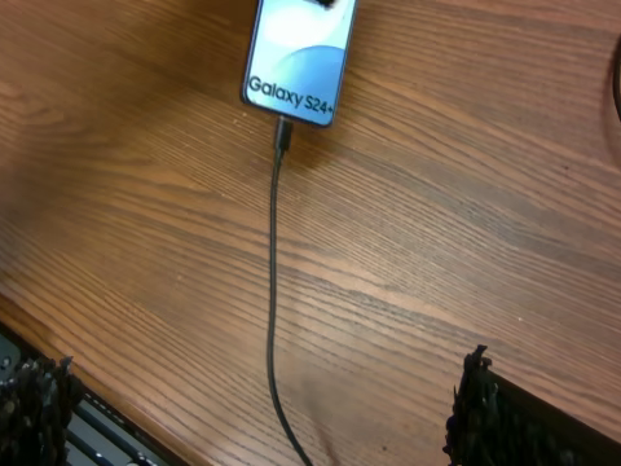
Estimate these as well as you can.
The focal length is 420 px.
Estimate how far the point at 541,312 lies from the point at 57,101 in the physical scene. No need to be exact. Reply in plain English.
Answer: The straight-line distance between the point at 57,101 and the point at 541,312 is 49 cm.
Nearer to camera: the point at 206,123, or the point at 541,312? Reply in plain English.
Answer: In the depth comparison of the point at 206,123 and the point at 541,312, the closer one is the point at 541,312.
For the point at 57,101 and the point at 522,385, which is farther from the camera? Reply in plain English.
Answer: Out of the point at 57,101 and the point at 522,385, the one further from the camera is the point at 57,101.
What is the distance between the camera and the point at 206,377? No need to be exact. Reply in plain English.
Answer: Looking through the camera, the point at 206,377 is about 34 cm away.
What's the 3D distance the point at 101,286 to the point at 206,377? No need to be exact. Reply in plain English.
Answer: The direct distance between the point at 101,286 and the point at 206,377 works out to 13 cm.
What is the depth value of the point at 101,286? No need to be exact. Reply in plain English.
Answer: Looking through the camera, the point at 101,286 is about 37 cm away.
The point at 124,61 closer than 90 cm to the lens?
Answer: yes
